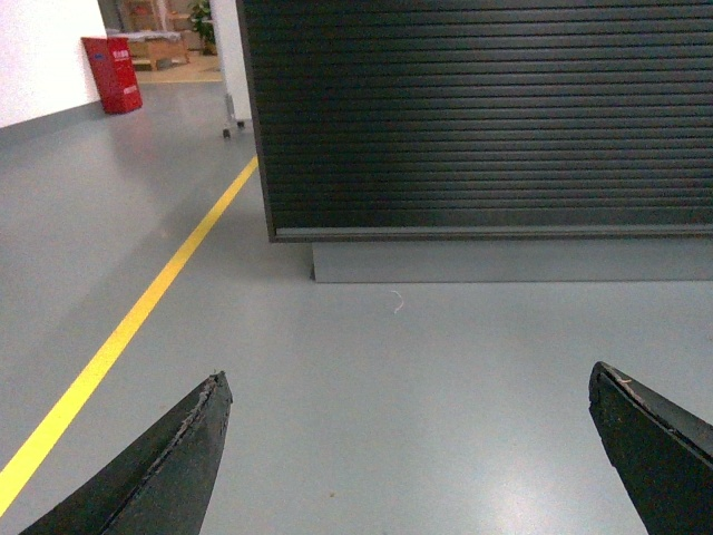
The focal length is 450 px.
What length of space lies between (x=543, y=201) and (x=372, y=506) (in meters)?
0.74

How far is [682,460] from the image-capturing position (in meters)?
0.07

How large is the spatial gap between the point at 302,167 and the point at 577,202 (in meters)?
0.63

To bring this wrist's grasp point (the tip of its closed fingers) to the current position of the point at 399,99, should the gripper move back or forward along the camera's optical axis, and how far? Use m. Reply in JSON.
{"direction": "forward", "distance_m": 0.819}

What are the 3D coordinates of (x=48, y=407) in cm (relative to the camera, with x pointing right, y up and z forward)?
(-61.7, -25.5, 84.0)

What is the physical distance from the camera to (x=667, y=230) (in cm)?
105.6

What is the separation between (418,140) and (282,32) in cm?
34.5

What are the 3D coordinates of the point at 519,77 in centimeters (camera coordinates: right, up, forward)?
(30.3, 40.0, 89.6)

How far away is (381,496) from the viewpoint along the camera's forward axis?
2.228 ft

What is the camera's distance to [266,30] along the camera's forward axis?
86.1 centimetres

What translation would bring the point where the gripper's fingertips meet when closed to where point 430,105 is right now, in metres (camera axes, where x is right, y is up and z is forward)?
(0.117, 0.376, 0.823)

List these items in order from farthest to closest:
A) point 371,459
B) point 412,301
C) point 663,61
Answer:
point 412,301
point 663,61
point 371,459

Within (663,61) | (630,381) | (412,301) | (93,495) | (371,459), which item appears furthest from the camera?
(412,301)

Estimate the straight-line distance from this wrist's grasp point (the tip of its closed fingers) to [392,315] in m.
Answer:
0.98

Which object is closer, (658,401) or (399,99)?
(658,401)

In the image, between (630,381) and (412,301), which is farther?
(412,301)

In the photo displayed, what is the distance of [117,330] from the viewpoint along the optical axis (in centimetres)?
103.7

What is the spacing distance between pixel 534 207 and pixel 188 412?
1.05 m

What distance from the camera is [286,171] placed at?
997mm

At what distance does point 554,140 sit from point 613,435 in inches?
38.84

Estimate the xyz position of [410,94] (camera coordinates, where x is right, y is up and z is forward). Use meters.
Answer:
(0.084, 0.373, 0.914)

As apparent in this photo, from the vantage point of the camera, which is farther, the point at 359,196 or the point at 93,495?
the point at 359,196

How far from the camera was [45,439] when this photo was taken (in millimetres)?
775

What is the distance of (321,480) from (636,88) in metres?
0.96

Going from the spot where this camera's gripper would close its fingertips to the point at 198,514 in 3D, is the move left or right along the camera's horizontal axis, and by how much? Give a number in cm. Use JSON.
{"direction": "left", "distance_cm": 4.2}

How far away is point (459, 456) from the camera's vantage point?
0.74 m

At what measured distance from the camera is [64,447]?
2.495ft
